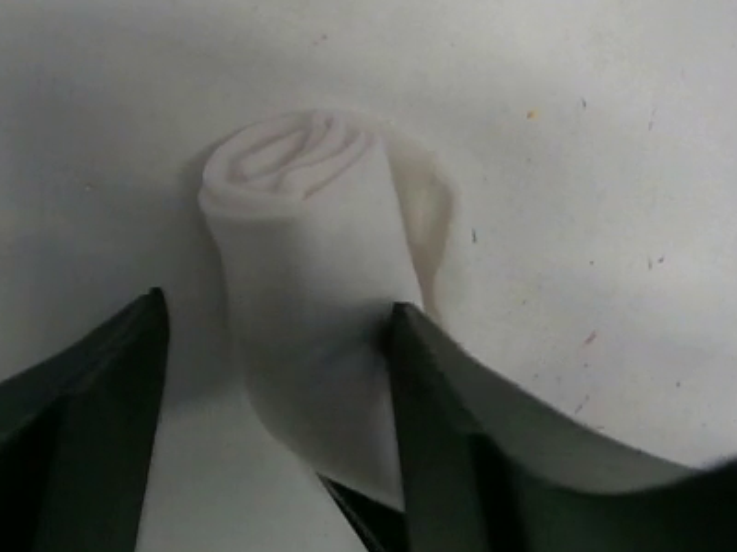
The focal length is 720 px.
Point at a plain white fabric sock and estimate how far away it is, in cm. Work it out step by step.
Pixel: (332, 229)
Edge pixels: (307, 112), (400, 504)
Size in pixels = √((400 - 307)² + (504 - 112)²) = 403 px
Real size ≈ 9.0 cm
Depth = focal length · real size / size in pixels = 720 · 9.0 / 403 = 16.1 cm
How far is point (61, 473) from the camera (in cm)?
8.2
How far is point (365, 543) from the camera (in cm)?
22.2
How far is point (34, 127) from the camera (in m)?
0.138
